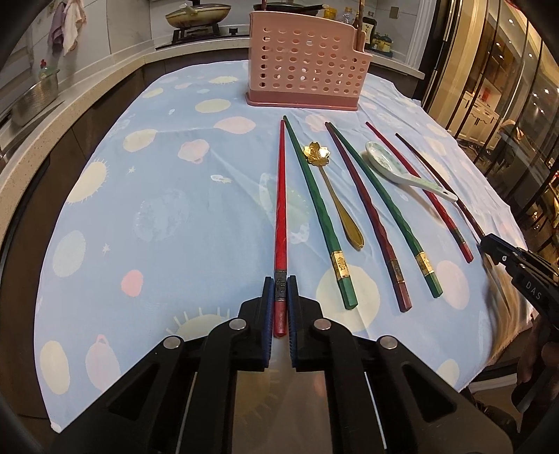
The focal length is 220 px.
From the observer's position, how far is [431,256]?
154 millimetres

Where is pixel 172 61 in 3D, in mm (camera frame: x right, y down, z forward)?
(-408, -627, 555)

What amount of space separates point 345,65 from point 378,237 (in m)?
0.259

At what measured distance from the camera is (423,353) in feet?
0.346

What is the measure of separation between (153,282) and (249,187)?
10.7 cm

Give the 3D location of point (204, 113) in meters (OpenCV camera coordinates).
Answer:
(-0.104, -0.156, 0.253)

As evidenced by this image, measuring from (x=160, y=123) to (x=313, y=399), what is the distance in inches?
13.16

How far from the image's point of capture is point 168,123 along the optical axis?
0.235 meters

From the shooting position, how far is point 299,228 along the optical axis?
158mm

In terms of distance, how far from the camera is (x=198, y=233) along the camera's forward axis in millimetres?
147

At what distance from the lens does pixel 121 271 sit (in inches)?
4.79

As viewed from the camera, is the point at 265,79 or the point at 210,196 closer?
the point at 210,196

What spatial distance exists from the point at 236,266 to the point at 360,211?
0.366 feet

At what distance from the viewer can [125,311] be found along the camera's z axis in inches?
4.18

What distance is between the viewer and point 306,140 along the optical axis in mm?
228

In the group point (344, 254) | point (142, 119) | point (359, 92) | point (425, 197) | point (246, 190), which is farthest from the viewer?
point (359, 92)

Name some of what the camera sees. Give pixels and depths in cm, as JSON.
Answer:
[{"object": "red chopstick", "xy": [281, 210], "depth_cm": 16.3}]

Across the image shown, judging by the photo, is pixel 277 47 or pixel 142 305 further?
pixel 277 47
